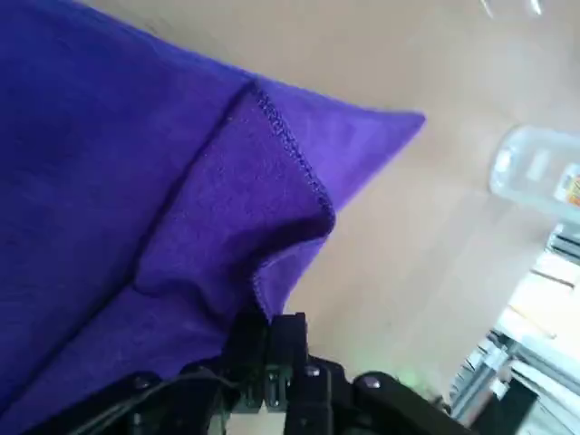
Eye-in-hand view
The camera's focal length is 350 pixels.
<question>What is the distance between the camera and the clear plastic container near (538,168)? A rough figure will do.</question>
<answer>38cm</answer>
